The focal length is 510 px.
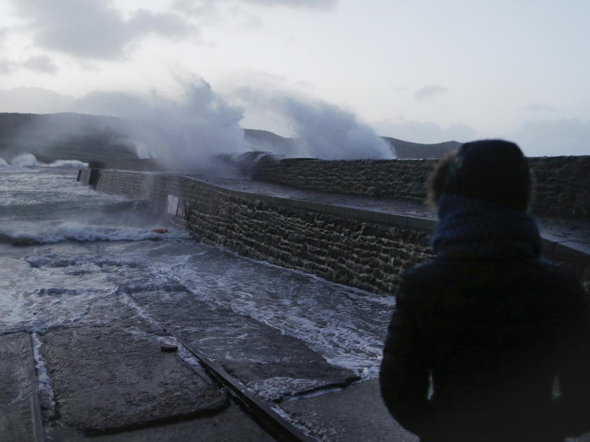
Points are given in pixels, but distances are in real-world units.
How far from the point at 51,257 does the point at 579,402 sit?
12580 millimetres

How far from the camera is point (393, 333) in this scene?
1.37 metres

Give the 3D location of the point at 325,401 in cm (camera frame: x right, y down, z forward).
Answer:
(25, 148, 420)

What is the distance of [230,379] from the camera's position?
4.55 meters

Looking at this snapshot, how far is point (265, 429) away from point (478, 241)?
2.94m

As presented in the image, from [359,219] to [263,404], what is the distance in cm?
536

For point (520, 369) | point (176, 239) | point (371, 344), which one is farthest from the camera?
point (176, 239)

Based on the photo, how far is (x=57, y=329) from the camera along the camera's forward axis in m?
6.28

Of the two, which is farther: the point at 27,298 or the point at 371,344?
the point at 27,298

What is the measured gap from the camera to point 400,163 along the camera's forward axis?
12008 millimetres

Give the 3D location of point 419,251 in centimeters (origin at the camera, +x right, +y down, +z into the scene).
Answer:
(185, 46, 762)

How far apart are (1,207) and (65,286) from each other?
16660 millimetres

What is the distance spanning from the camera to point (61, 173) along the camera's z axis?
59.3 m

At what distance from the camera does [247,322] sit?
22.4 ft

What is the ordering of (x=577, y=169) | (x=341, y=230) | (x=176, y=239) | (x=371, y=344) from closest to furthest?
(x=371, y=344) → (x=577, y=169) → (x=341, y=230) → (x=176, y=239)

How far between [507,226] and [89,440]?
11.0 ft

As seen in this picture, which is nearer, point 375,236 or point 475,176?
point 475,176

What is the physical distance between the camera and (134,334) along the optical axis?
238 inches

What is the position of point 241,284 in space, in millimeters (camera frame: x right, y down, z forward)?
(-978, 1161, 9350)

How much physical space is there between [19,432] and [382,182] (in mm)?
10147

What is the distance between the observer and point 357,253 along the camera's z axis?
29.4 ft

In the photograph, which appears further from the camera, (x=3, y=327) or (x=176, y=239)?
(x=176, y=239)

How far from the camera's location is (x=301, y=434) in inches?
139
